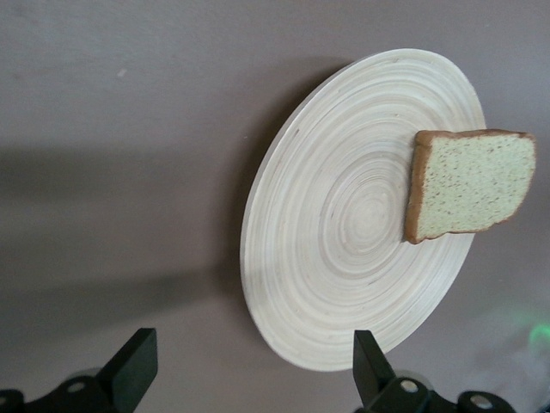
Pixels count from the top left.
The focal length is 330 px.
If I'm looking through this camera, how far away is the bread located at [468, 184]?
(1) 0.493 metres (2) 0.336 metres (3) 0.722 metres
2
If I'm looking through this camera, how far away is the plate located at [344, 224]?
(1) 0.311 metres (2) 0.091 metres (3) 0.168 metres
1
If I'm looking through this camera, how far away is the spot at [224, 362]?
(1) 0.300 metres (2) 0.149 metres
1
If I'm looking through this camera, how far away is the spot at [104, 391]?
(1) 0.214 metres (2) 0.106 metres
2
If I'm looking through this camera, how far away is the spot at [481, 240]?
(1) 0.488 metres (2) 0.726 metres
1
